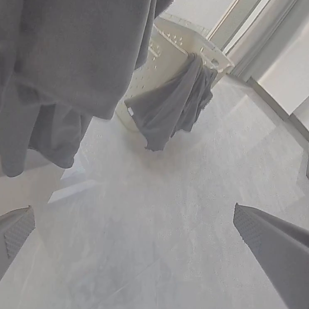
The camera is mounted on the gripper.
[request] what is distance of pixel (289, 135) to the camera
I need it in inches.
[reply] About 80.2 inches
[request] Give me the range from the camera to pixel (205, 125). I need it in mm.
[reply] About 1131 millimeters
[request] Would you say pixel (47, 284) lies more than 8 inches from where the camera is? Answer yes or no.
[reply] Yes
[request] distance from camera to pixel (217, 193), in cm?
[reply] About 85.9 centimeters
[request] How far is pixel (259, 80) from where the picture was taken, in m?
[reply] About 2.176 meters
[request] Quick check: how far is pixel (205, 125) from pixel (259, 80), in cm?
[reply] About 152.1 centimeters
